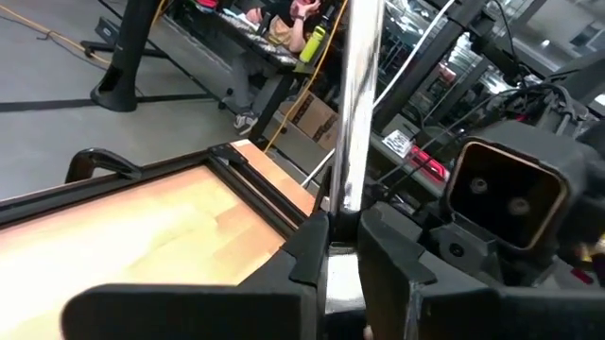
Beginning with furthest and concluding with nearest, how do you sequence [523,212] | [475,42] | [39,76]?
[39,76], [475,42], [523,212]

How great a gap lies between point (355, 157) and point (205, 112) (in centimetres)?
263.3

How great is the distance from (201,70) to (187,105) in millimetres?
878

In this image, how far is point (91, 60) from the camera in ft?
7.20

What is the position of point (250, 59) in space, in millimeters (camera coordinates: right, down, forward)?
(-465, -957, 2571)

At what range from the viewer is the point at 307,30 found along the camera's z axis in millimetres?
2459

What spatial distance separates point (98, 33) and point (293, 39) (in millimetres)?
1661

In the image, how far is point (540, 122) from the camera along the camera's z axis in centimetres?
34.7

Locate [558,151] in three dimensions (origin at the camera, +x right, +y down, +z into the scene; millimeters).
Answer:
(110, -10, 132)

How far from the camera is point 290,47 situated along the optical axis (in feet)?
7.68

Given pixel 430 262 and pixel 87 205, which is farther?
pixel 87 205

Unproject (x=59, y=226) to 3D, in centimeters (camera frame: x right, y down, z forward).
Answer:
(-27.6, 5.9, 34.0)

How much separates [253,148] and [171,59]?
274.9 centimetres

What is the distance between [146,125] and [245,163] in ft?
5.53

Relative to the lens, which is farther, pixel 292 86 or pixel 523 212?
pixel 292 86

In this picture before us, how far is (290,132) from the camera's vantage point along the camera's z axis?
3256 mm

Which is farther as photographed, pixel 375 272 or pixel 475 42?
pixel 475 42

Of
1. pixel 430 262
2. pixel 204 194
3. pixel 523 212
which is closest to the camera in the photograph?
pixel 430 262

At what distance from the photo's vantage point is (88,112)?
69.94 inches

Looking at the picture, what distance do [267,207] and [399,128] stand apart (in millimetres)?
634

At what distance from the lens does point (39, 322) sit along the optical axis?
0.876ft

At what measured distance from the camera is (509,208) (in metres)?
0.14

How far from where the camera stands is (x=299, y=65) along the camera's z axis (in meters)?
2.14
